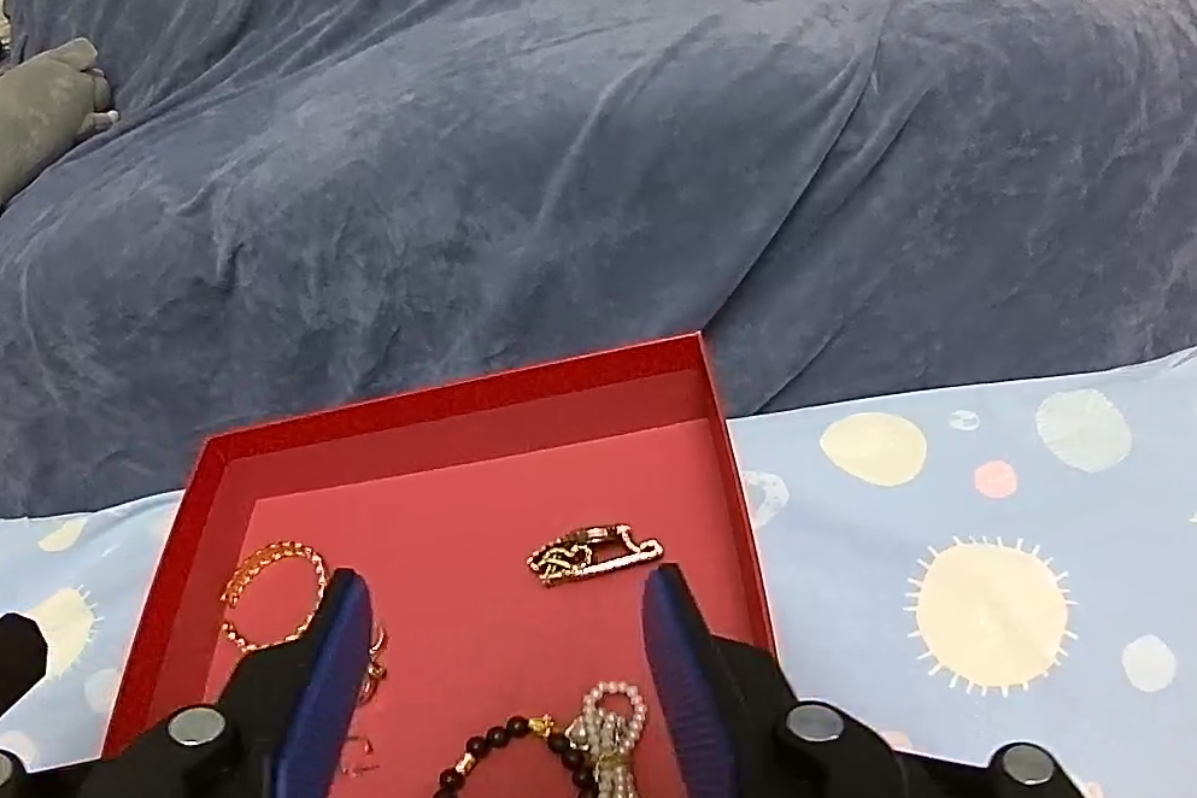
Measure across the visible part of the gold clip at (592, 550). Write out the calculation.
Real size ≈ 4.3 cm
Edges: (528, 565), (636, 541)
Size in pixels = √((636 - 528)² + (565 - 541)²) = 111 px
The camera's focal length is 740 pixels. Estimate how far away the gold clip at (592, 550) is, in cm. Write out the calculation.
Distance from the camera = focal length × real size / size in pixels = 740 × 4.3 / 111 = 28.7 cm
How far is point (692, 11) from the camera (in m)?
0.689
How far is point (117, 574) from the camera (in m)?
0.355
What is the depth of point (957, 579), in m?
0.235
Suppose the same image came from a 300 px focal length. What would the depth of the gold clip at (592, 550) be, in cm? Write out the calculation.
Distance from the camera = focal length × real size / size in pixels = 300 × 4.3 / 111 = 11.6 cm
